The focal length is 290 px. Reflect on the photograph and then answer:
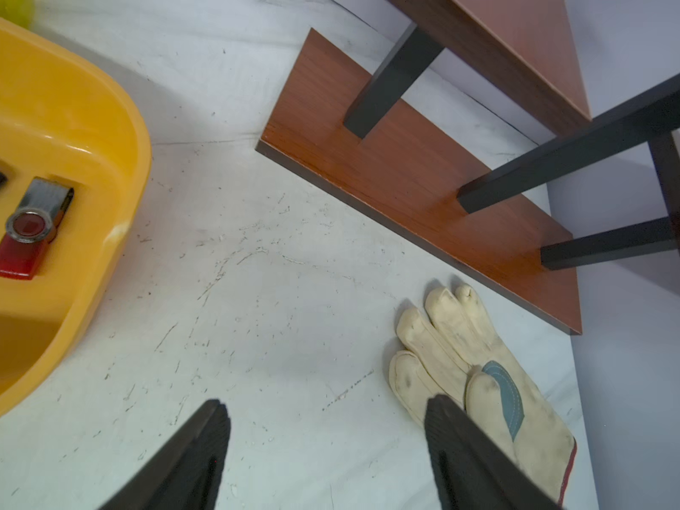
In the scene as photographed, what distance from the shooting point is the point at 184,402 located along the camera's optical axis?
0.580ft

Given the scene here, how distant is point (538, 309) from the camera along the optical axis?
0.38 metres

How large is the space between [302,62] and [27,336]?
285 mm

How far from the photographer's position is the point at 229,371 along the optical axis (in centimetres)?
19.4

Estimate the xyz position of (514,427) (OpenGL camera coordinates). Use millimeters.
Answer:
(178, -165, -306)

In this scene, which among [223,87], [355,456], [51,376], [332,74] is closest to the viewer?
[51,376]

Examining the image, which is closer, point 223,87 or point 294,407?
point 294,407

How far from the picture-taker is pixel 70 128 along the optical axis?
169 millimetres

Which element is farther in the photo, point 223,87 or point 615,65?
point 615,65

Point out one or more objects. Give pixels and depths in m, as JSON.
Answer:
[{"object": "red swivel drive", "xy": [27, 229], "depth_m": 0.148}]

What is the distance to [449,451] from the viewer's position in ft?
0.28

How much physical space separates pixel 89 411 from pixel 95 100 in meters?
0.16

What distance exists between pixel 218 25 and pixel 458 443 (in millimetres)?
338

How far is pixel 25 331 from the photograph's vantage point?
0.15 m

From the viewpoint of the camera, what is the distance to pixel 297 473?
0.657 feet

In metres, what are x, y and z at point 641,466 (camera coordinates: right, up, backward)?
(0.345, -0.227, -0.351)

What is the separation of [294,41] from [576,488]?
563mm

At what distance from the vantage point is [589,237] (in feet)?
1.19
